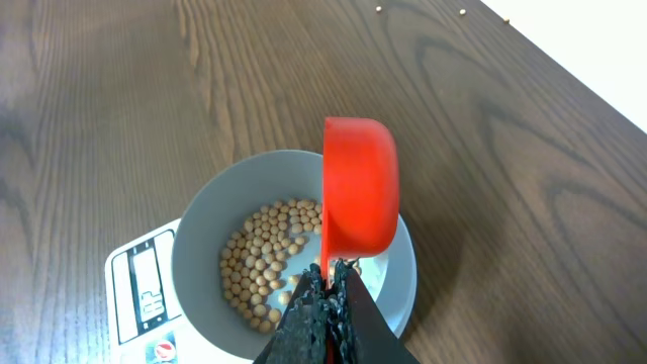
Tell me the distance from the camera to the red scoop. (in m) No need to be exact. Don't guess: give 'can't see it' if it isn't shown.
0.11
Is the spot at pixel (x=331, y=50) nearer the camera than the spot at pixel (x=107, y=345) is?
No
